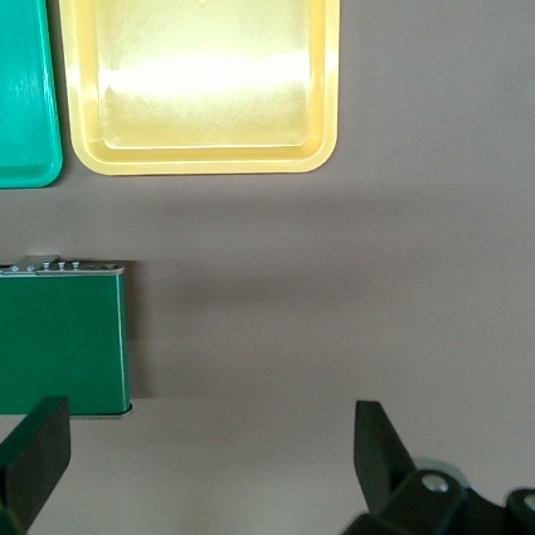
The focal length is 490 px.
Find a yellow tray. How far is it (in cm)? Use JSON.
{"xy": [202, 32], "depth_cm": 48.6}
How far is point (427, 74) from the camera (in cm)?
49.8
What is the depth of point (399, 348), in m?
0.560
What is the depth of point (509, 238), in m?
0.536
